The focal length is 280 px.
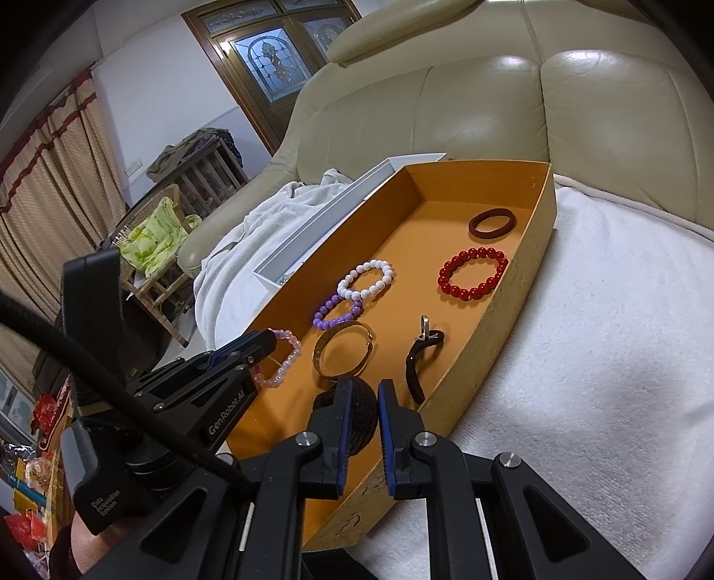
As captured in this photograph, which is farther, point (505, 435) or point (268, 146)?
point (268, 146)

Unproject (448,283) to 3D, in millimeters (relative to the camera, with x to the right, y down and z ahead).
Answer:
(76, -27, 234)

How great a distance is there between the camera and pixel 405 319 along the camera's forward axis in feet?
0.798

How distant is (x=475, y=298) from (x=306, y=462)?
0.194 meters

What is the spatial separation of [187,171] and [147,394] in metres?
2.012

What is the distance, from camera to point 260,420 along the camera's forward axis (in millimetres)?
255

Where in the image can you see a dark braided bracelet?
[357,415]

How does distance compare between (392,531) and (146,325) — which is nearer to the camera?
(392,531)

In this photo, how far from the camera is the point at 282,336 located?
0.729 feet

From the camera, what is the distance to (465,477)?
60 millimetres

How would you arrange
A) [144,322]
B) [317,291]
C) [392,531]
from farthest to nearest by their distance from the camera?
[144,322]
[317,291]
[392,531]

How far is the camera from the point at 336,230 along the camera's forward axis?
0.296 m

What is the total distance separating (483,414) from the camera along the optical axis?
162mm

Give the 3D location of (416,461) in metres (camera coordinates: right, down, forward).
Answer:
(0.016, 0.044, 0.072)

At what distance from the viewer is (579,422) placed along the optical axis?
0.120 m

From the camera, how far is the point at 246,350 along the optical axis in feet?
0.580

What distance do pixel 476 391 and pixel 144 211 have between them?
2.014 meters

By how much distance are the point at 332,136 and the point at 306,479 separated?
0.747 m
